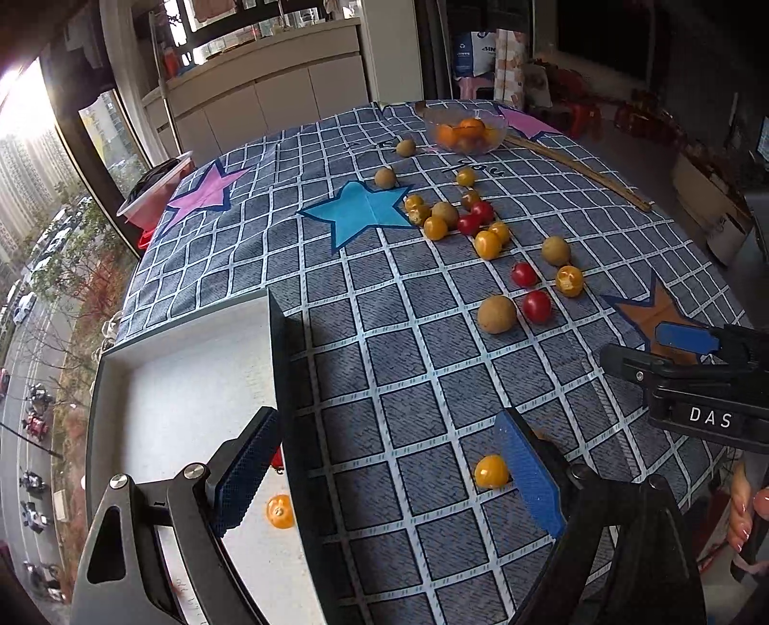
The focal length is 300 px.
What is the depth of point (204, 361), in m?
0.213
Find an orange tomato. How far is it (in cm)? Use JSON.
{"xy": [279, 506], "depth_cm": 13.4}
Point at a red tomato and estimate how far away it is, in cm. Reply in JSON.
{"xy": [538, 306], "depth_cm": 19.3}
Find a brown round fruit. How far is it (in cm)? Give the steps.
Position in the image: (498, 315)
Endpoints: (490, 296), (502, 332)
Apparent size = √((502 − 490)² + (332 − 296)²) = 38 px
Real size ≈ 2.5 cm
Depth = focal length × real size / apparent size = 300 × 2.5 / 38 = 19.7 cm
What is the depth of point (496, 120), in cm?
35.0
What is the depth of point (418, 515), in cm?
14.5
